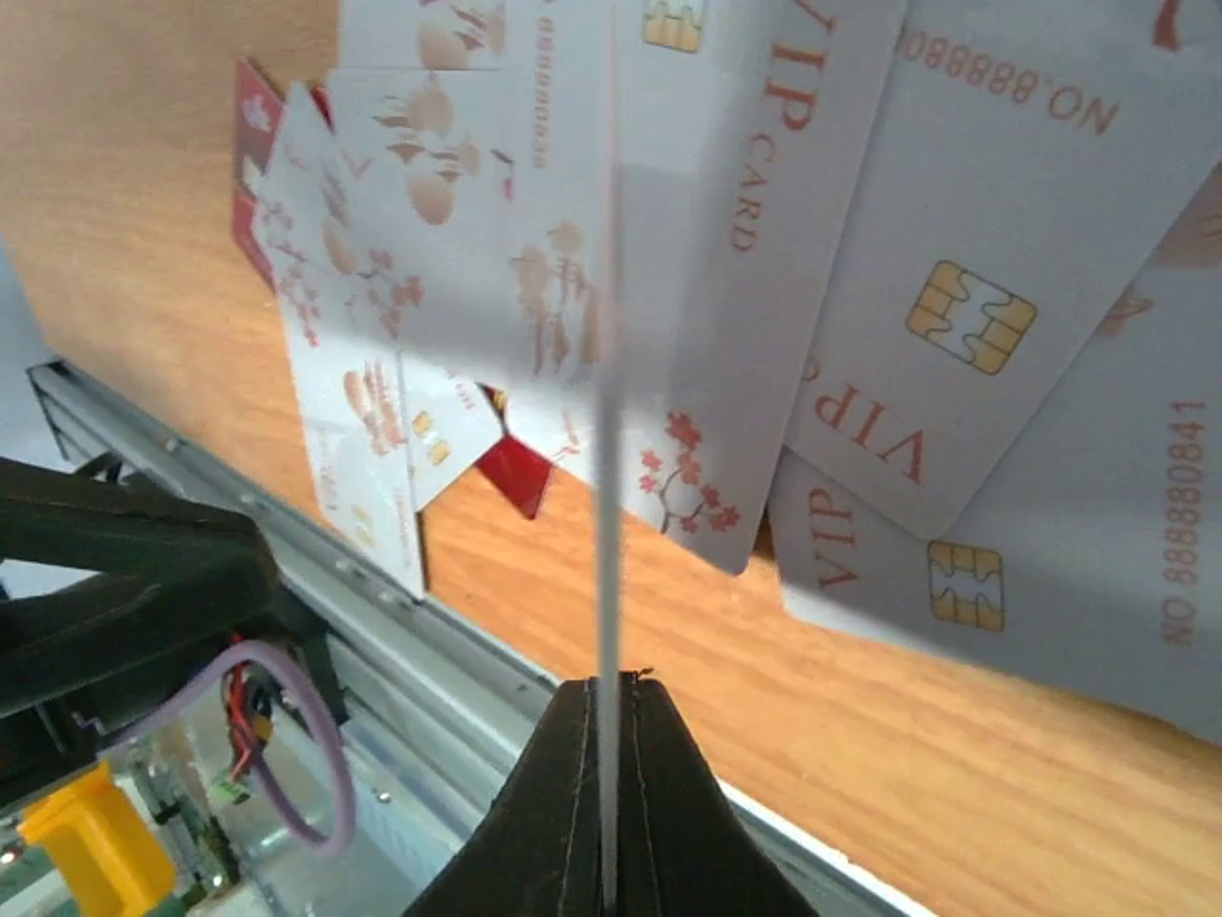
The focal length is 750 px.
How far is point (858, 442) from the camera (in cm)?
9.4
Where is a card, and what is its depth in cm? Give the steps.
Location: (965, 300)
Edges: (848, 229), (1107, 308)
Apparent size = sqrt((1107 - 848)^2 + (308 - 229)^2) = 271 px
Actual size ≈ 2.7 cm
Distance from the camera = focal length * actual size / apparent size = 750 * 2.7 / 271 = 7.5 cm
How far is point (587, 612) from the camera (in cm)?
15.6
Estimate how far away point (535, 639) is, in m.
0.175
